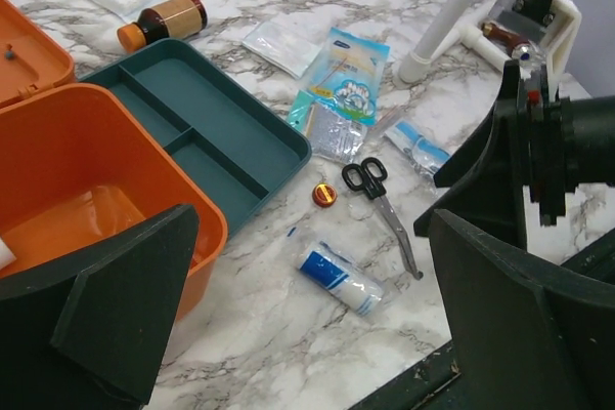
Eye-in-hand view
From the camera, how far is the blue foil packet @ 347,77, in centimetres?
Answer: Roughly 52.8 cm.
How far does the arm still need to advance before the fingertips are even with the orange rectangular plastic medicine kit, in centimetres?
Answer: Roughly 13.0 cm.
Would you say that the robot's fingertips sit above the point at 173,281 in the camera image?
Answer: Yes.
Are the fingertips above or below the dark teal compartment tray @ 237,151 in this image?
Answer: Below.
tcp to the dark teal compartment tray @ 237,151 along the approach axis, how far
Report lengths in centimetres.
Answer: Roughly 20.8 cm.
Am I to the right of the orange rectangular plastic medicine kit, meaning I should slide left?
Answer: Yes.
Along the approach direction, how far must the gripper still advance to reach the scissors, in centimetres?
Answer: Roughly 21.1 cm.
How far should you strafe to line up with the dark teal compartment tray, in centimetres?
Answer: Left: 8.8 cm.
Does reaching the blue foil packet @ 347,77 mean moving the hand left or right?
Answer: Right.
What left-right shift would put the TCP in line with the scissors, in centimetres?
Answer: Right: 5.9 cm.
